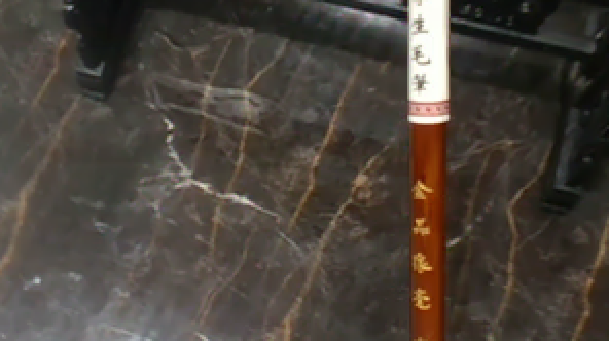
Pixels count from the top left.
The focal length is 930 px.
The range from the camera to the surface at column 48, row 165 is 0.467 metres.
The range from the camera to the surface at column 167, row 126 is 0.476 metres.
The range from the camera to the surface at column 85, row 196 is 0.463 metres.
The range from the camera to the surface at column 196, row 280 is 0.452 metres.
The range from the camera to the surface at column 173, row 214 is 0.462 metres.
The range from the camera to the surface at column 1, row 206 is 0.459 metres.
